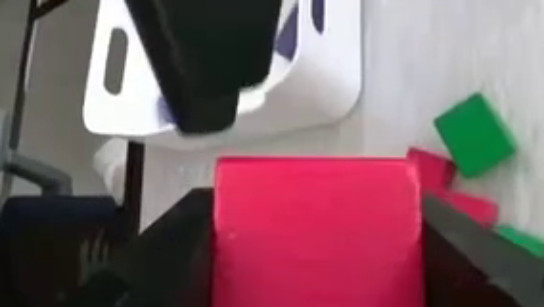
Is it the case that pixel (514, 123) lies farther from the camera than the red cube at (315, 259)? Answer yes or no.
Yes.
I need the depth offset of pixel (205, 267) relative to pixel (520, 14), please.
-27.2 cm.
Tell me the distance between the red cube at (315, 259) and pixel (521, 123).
28.4 cm.
